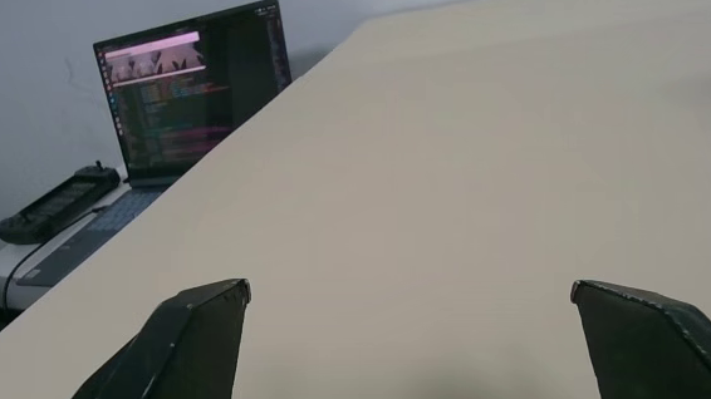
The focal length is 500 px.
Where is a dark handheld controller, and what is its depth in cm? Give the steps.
Location: (60, 201)
Opposite edges: (6, 242), (116, 169)
Apparent size = sqrt((116 - 6)^2 + (242 - 169)^2) = 132 px
True size: about 19.4 cm
Distance from the camera = focal length * true size / apparent size = 500 * 19.4 / 132 = 73.5 cm
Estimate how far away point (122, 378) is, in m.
0.063
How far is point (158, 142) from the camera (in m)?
0.838
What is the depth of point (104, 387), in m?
0.063
